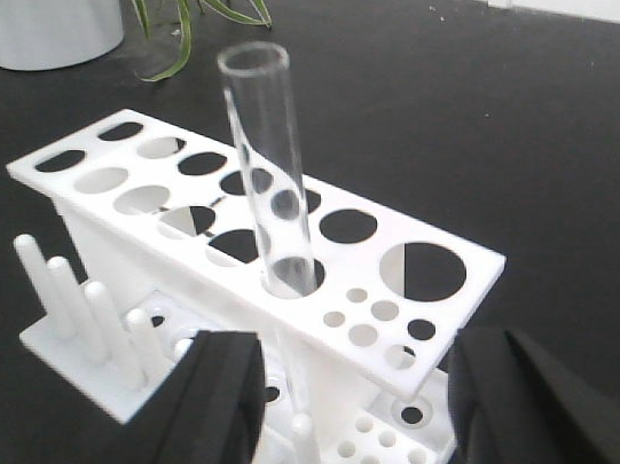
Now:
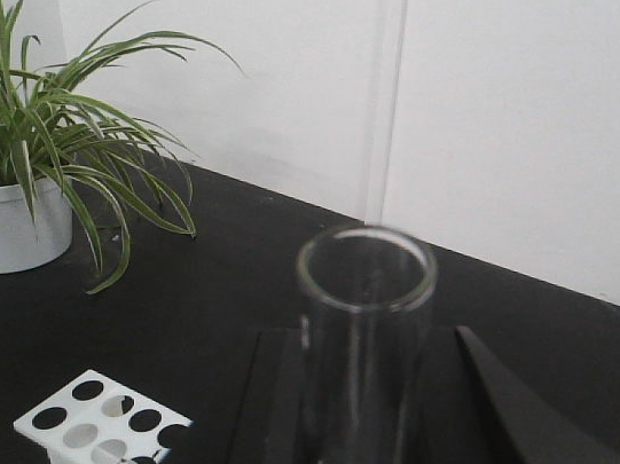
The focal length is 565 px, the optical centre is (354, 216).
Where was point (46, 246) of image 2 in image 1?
[89, 33]
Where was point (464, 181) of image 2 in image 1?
out of view
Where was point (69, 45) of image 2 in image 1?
out of view
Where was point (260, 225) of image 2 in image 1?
[351, 12]
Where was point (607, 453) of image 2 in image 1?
on the gripper
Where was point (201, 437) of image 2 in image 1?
on the gripper
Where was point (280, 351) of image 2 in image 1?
on the gripper
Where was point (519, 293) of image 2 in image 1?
out of view
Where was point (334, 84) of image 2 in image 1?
out of view
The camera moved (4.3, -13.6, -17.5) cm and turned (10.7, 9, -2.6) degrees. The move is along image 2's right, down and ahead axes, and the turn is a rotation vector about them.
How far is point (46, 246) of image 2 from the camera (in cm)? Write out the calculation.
In image 1: (89, 33)
Lens distortion: small
Corrected for the turn = (89, 33) rotated by (-10.7, -9, 2.6) degrees = (-6, 119)
Shift in y = 119 − 246 = -127 px
Pixels from centre = 119 − 216 = -97 px
Depth = (focal length × move down − pixels from centre × move ahead) / shift = (565 × (-13.6) − (-97) × (-17.5)) / (-127) = (-7684 − 1697.5) / (-127) = -9381.5 / (-127) = 73.9 cm
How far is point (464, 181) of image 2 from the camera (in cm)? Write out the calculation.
In image 1: out of view, so can't triangulate
Depth by eye ≈ 84.2 cm
